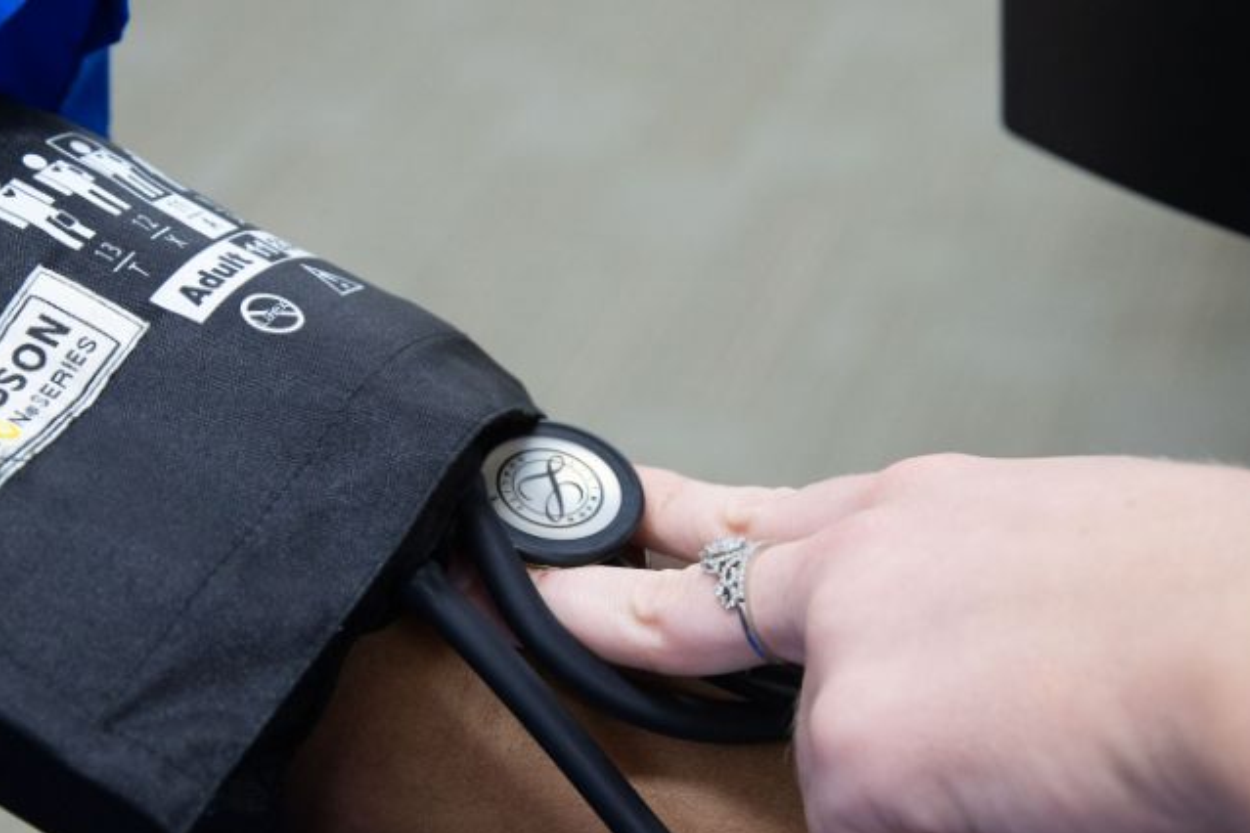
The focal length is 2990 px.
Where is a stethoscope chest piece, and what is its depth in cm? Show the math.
Pixel: (562, 497)
Opposite edges: (490, 456), (630, 532)
Span in the image = sqrt((630 - 490)^2 + (532 - 456)^2) = 159 px
Real span: about 3.1 cm
Distance from the camera = focal length * real span / span in the image = 2990 * 3.1 / 159 = 58.3 cm
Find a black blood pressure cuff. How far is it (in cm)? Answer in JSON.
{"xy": [36, 464], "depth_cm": 53.3}
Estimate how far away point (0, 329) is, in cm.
55.2
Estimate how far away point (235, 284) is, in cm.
56.9
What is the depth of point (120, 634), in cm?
51.5
